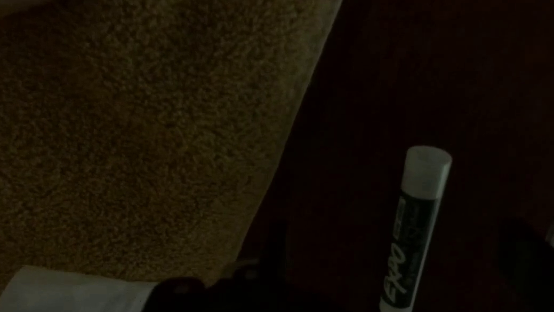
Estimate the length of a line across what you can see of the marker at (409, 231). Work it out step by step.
Actual size ≈ 1.7 cm
Endpoints: (393, 229), (431, 236)
Size in the image = √((431 - 393)² + (236 - 229)²) = 39 px
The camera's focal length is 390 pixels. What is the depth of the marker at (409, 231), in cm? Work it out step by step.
Distance from the camera = focal length × actual size / size in the image = 390 × 1.7 / 39 = 17.0 cm
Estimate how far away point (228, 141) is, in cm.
15.0
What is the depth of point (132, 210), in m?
0.162
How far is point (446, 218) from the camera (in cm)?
18.7
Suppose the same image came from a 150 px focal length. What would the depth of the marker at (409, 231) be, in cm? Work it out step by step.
Distance from the camera = focal length × actual size / size in the image = 150 × 1.7 / 39 = 6.5 cm
